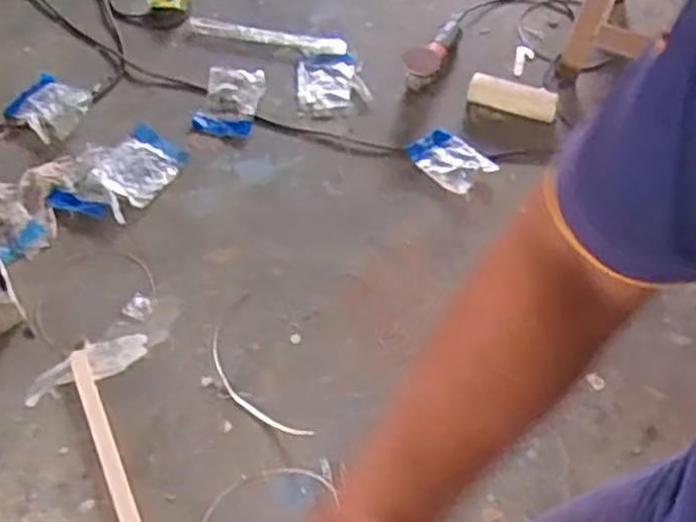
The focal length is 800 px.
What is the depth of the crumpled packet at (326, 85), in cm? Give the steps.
Endpoints: (326, 54), (326, 115)
True size ≈ 14.3 cm
Size in the image = 115 − 54 = 61 px
Depth = focal length × true size / size in the image = 800 × 14.3 / 61 = 187.5 cm
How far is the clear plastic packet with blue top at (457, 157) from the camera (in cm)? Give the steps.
Endpoints: (406, 145), (470, 190)
True size ≈ 16.8 cm
Size in the image = √((470 − 406)² + (190 − 145)²) = 78 px
Depth = focal length × true size / size in the image = 800 × 16.8 / 78 = 172.3 cm
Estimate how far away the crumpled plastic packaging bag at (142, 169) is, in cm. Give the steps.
Endpoints: (107, 203), (180, 152)
True size ≈ 18.9 cm
Size in the image = √((180 − 107)² + (203 − 152)²) = 89 px
Depth = focal length × true size / size in the image = 800 × 18.9 / 89 = 169.9 cm
